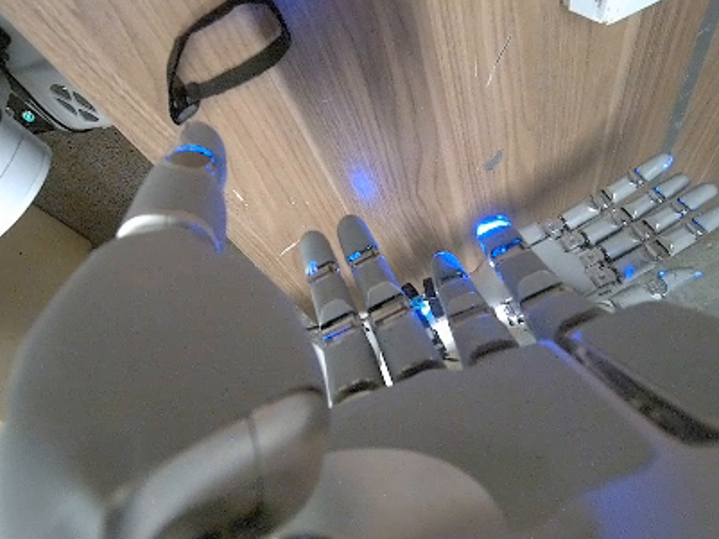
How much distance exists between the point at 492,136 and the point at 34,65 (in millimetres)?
864

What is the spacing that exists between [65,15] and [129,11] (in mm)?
34

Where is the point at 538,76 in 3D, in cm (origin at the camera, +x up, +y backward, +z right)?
(15.6, -36.7, 15.5)

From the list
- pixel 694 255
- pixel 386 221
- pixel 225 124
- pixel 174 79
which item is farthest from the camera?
pixel 694 255

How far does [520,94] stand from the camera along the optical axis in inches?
14.77

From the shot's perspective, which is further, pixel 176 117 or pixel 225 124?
pixel 225 124

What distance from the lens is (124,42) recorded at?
226 millimetres

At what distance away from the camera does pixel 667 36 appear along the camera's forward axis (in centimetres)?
39.1

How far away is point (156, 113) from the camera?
0.859 ft

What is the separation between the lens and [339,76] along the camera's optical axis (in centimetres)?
29.5

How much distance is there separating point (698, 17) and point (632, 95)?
0.069 metres

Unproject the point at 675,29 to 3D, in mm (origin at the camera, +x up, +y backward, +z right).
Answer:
(199, -390, 282)

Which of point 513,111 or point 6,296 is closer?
point 513,111

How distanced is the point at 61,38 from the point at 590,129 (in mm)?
474

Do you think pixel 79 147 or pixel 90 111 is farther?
pixel 79 147

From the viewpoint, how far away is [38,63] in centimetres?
71.9

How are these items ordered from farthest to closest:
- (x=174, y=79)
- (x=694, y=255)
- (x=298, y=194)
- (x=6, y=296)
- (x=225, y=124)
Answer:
(x=6, y=296) > (x=694, y=255) > (x=298, y=194) > (x=225, y=124) > (x=174, y=79)

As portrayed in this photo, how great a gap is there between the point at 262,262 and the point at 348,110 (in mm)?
168

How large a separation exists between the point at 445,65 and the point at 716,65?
0.325 metres

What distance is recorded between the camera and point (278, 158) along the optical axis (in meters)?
0.325

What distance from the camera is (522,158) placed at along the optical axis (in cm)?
44.1

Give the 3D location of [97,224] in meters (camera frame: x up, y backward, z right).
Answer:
(0.140, -1.270, -0.891)

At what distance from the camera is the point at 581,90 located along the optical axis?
1.315 feet
